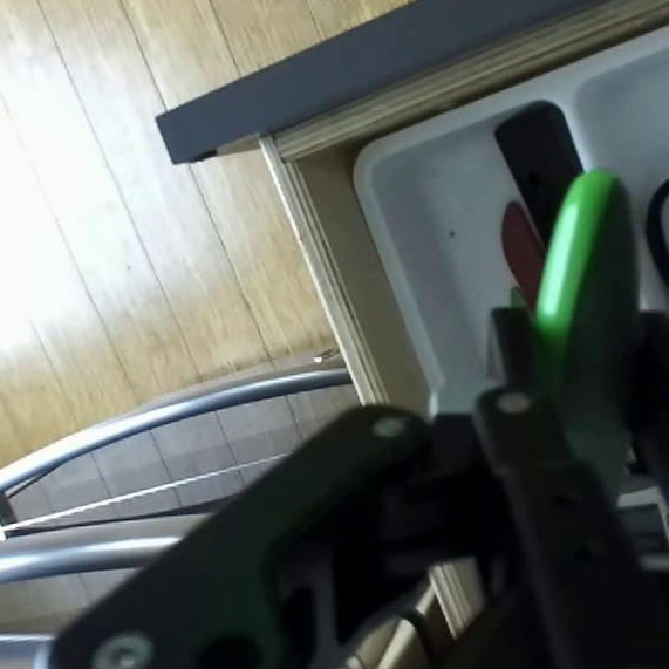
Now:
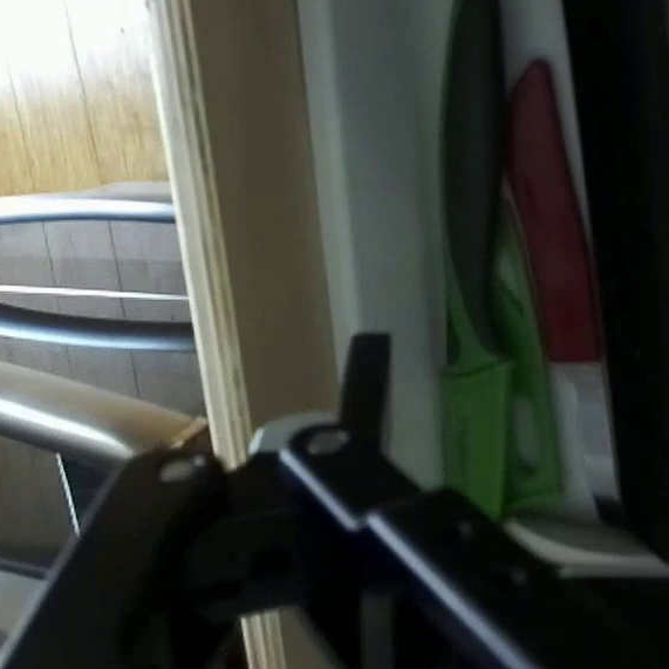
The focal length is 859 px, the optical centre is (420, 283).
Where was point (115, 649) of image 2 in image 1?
on the gripper
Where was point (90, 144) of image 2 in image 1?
[121, 372]
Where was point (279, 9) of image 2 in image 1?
[359, 222]
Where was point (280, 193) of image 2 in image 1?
[386, 320]
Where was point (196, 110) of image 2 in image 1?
[340, 286]
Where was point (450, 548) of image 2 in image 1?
on the gripper
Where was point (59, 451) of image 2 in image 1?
hidden
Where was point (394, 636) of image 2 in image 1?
on the gripper
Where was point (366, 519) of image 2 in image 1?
on the gripper
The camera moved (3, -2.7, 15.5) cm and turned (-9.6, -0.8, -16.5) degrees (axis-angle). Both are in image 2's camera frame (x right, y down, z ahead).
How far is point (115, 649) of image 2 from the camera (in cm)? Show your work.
Match in image 1: it moves with the camera, so can't triangulate
Depth ≈ 8.2 cm
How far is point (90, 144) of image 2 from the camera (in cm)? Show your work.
Match in image 1: (121, 372)
Lens distortion: small
Without the rotation = (121, 372) rotated by (9.6, 0.8, 16.5) degrees = (140, 143)
Parallax in x = 140 − 90 = 50 px
Pixels from centre = 140 − 420 = -280 px
Depth = (focal length × move right − pixels from centre × move ahead) / parallax = (859 × 3 − (-280) × 15.5) / 50 = (2577 − (-4340)) / 50 = 6917 / 50 = 138.3 cm
